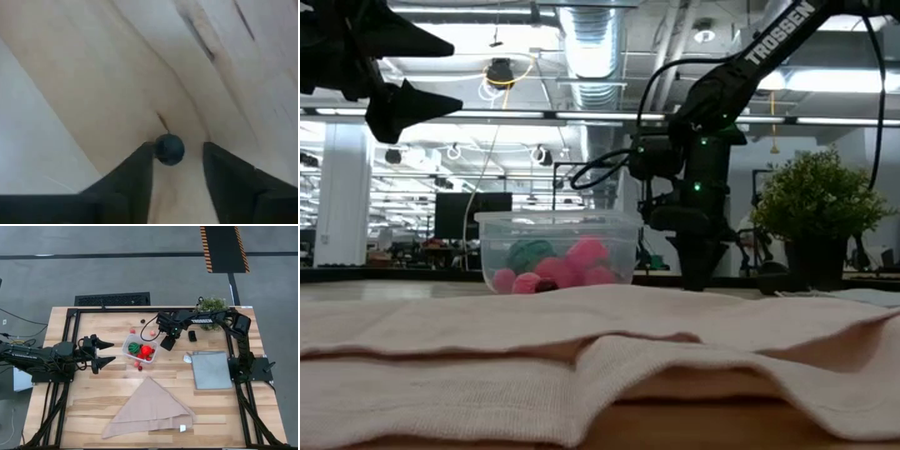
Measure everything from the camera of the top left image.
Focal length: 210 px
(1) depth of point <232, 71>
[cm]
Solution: The depth is 9.6 cm.
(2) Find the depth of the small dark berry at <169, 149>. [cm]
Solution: 10.0 cm or so.
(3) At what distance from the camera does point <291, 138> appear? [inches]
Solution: 4.0 in from the camera.
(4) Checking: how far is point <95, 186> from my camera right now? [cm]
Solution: I'd say 6.3 cm.
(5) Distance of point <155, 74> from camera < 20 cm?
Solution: yes
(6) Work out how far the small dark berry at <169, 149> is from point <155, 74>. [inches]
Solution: Straight line: 1.4 in.
